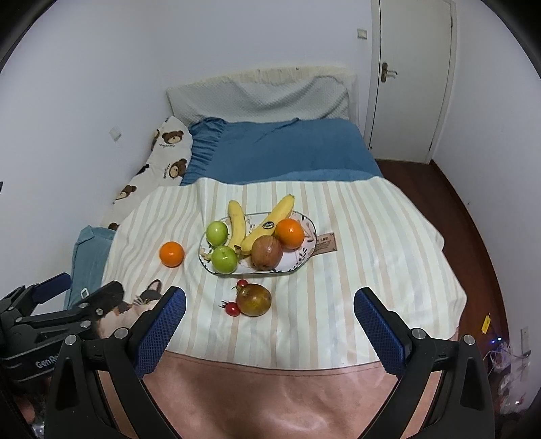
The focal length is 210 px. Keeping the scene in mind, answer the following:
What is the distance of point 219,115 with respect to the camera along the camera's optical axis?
4.907 ft

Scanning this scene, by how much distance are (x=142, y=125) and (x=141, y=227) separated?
3.444 ft

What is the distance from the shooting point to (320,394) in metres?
0.256

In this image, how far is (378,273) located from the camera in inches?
13.58

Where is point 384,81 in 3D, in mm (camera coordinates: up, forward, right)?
(1193, 1180, 940)

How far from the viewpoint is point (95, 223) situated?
0.812m

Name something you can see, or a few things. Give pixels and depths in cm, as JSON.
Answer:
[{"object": "striped blanket", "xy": [372, 243], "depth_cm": 38.2}, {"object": "oval plate", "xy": [306, 225], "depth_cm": 45.4}, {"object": "orange", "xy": [289, 234], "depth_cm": 40.6}, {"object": "brown fruit", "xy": [266, 252], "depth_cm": 38.7}]

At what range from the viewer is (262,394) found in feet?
0.898

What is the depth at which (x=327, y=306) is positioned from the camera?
1.109 ft

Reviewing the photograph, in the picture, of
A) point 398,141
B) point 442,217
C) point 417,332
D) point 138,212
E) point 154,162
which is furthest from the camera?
point 398,141

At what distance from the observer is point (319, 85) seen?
1.255 m

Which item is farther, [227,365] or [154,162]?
[154,162]

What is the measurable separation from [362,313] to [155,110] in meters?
1.743

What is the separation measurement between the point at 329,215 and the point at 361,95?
148.7 centimetres

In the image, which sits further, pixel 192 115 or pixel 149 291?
pixel 192 115

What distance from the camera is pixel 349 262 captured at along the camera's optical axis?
37.6 cm

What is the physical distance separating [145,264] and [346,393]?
50.7 centimetres

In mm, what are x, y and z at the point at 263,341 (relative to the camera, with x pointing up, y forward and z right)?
(-202, 334, -9)
